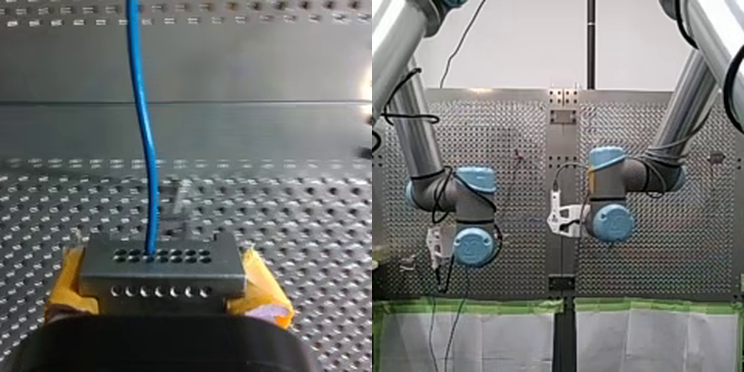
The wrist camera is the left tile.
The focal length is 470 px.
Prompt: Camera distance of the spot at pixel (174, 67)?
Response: 416 millimeters

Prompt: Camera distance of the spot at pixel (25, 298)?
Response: 475 millimeters

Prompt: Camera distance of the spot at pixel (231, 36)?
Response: 409 millimeters

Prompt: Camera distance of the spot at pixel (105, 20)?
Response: 408 millimeters

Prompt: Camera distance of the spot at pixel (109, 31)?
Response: 410 millimeters

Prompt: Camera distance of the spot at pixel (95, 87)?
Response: 422 millimeters

